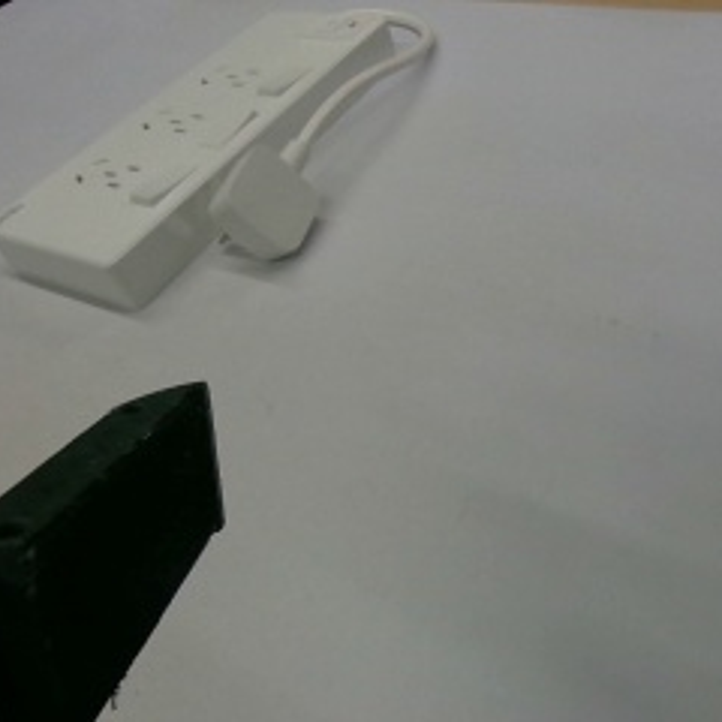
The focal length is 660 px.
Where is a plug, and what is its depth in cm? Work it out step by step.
Position in the image: (263, 206)
Opposite edges: (229, 176), (303, 238)
Apparent size = sqrt((303 - 229)**2 + (238 - 176)**2) = 97 px
Physical size ~ 3.6 cm
Depth = focal length * physical size / apparent size = 660 * 3.6 / 97 = 24.5 cm
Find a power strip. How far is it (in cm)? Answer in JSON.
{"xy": [106, 227], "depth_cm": 26.4}
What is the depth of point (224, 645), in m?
0.169
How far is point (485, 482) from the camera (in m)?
0.188
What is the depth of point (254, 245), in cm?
26.0
